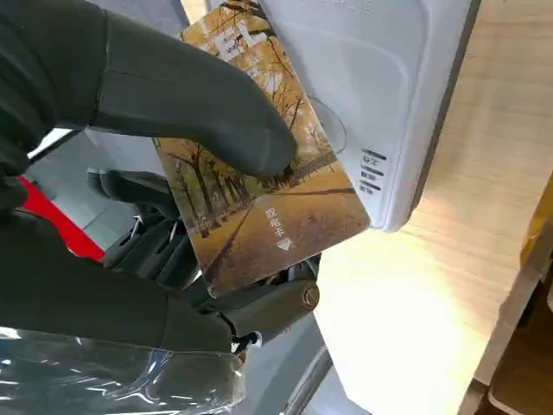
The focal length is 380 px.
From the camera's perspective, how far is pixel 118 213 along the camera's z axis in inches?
160.89

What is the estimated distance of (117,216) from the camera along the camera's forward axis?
4.092 meters

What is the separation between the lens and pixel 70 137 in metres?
3.904

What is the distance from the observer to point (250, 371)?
137.0 centimetres
